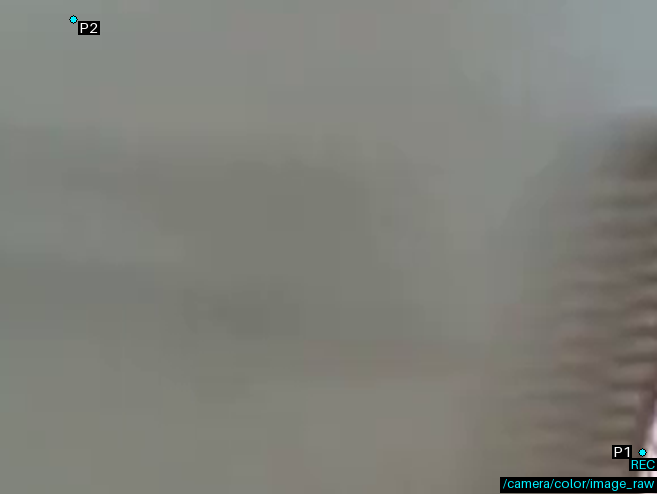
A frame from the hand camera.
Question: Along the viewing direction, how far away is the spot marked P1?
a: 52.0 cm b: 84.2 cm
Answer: a: 52.0 cm

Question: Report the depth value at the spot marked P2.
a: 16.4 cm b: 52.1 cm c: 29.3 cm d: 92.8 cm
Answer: b: 52.1 cm

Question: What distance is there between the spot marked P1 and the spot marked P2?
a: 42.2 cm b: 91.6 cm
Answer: a: 42.2 cm

